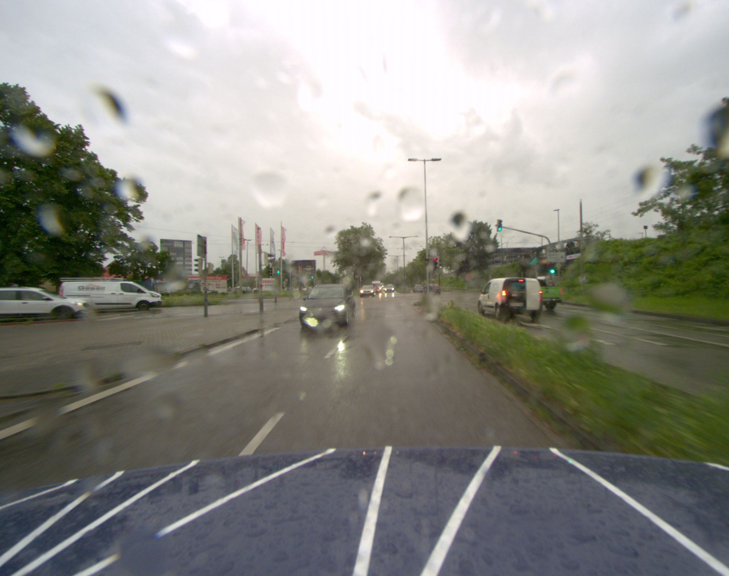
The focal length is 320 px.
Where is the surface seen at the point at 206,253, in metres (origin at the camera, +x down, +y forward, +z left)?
(-1.86, 18.14, 8.47)

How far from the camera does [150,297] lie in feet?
73.0

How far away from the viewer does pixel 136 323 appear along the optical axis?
16350mm

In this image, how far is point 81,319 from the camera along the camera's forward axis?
18.6 meters

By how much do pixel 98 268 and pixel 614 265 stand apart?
6217cm

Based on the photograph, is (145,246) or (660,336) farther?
(145,246)

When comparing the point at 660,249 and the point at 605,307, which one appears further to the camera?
the point at 660,249

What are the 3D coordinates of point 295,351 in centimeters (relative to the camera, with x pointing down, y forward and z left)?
(163, 844, 172)

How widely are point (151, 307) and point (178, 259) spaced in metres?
34.2

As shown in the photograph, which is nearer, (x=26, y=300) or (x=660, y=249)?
(x=26, y=300)

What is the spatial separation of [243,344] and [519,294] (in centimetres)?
991

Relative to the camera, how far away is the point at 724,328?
1113 centimetres

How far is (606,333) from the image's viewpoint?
10.1 meters

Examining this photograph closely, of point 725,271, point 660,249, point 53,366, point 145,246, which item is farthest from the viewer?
point 145,246

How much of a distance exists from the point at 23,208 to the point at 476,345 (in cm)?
4767

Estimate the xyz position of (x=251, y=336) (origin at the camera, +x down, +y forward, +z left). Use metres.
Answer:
(1.70, 11.63, 3.88)

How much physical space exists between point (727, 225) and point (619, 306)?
267 inches

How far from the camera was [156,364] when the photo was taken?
7370 mm

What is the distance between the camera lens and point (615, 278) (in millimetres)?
29790

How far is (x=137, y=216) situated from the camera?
47369 mm

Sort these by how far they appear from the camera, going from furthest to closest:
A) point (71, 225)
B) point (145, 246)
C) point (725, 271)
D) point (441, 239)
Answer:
point (441, 239), point (145, 246), point (71, 225), point (725, 271)

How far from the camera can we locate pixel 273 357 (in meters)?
7.83

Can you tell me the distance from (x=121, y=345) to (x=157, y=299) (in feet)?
46.1
